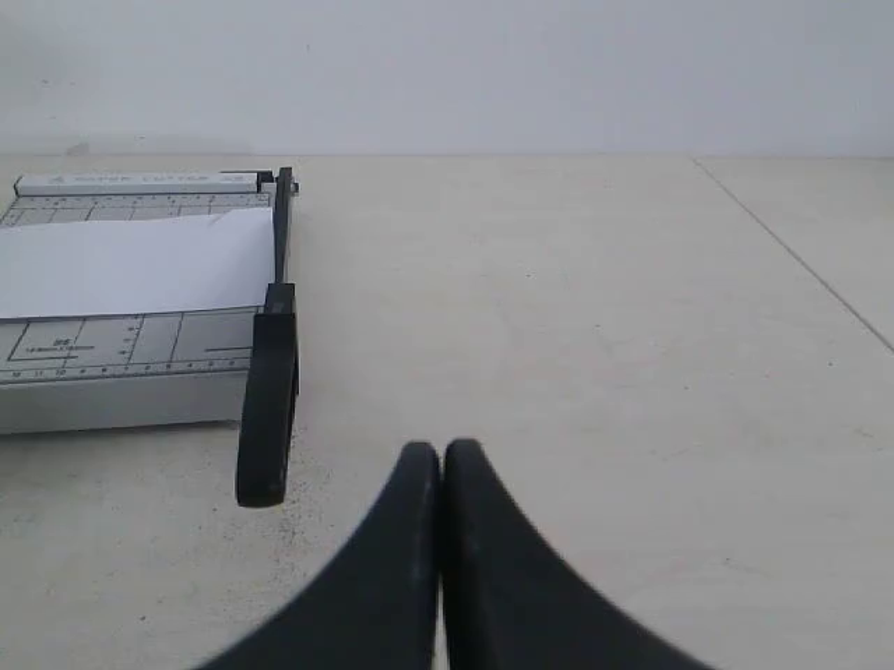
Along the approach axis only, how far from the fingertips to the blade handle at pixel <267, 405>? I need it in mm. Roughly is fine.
146

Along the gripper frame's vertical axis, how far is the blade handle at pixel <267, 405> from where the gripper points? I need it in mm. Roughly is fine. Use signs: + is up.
-63

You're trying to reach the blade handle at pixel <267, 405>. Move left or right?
left

